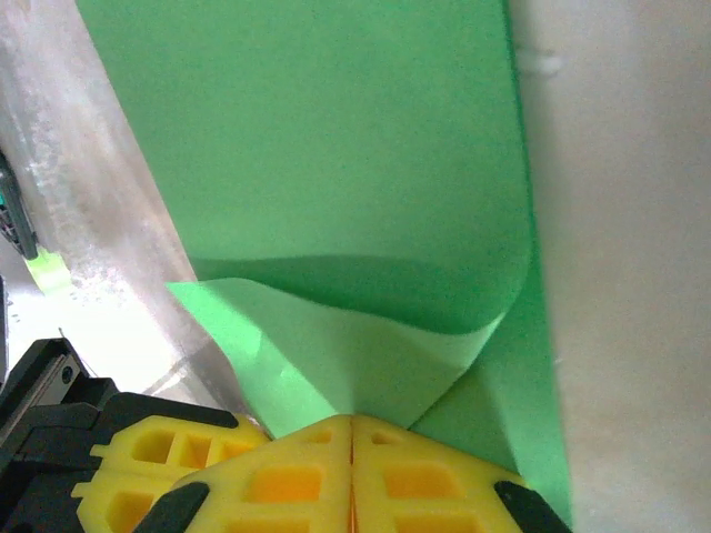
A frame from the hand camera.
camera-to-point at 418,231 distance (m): 0.061
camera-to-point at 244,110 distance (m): 0.078
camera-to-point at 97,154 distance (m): 0.154
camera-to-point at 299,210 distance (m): 0.079
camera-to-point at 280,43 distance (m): 0.065
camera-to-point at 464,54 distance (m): 0.046
